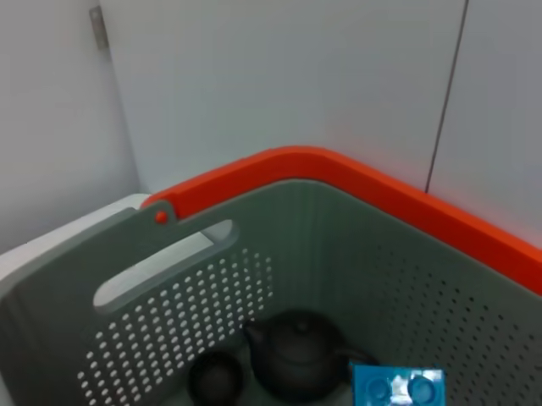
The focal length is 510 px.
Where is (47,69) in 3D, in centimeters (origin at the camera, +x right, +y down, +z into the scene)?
(-25.0, -14.8, 56.6)

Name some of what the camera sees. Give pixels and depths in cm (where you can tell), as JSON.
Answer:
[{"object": "small dark cup", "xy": [216, 376], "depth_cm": 43.1}, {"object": "teapot", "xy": [296, 356], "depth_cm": 41.9}, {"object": "block", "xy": [398, 386]}]

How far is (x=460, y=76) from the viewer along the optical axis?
0.287 m

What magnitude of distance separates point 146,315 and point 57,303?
78 millimetres

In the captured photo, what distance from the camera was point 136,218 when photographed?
329 millimetres

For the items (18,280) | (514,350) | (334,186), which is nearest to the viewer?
(18,280)

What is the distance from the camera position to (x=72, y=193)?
0.668m

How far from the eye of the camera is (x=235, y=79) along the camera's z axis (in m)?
0.445

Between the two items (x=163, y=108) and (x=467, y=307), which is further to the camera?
(x=163, y=108)

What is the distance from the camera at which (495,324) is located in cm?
33.1

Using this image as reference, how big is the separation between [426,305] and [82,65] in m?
0.453

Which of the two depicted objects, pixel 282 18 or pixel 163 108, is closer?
pixel 282 18

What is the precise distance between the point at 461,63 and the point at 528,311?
0.498 feet

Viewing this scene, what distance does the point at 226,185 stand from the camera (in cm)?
36.7

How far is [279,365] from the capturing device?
419 mm

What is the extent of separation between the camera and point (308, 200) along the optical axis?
400 millimetres

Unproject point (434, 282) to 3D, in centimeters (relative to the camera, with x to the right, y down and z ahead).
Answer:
(10.9, 5.3, 35.3)

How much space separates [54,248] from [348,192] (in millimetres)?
200
